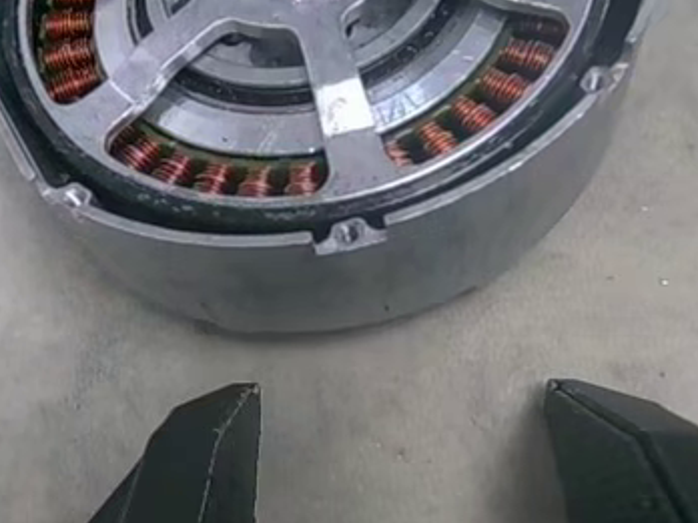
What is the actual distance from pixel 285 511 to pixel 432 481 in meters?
0.019

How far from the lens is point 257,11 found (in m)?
0.103

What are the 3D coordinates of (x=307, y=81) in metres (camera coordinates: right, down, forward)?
(-0.005, -0.022, 0.100)

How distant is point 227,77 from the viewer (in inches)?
4.08

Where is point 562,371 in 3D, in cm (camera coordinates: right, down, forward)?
(2.8, 1.5, 10.5)

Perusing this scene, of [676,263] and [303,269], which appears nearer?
[303,269]

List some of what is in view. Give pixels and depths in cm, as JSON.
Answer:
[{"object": "housing", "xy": [356, 275], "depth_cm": 9.3}]

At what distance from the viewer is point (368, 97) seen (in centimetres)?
9.9

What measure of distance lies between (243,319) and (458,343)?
0.029 meters

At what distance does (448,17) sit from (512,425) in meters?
0.053

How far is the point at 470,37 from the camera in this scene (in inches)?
4.04

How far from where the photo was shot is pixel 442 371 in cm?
10.7

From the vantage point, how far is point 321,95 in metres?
0.098

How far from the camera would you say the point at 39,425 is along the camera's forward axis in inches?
4.38

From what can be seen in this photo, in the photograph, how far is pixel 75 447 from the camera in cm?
10.9

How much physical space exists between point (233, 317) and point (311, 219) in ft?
0.069
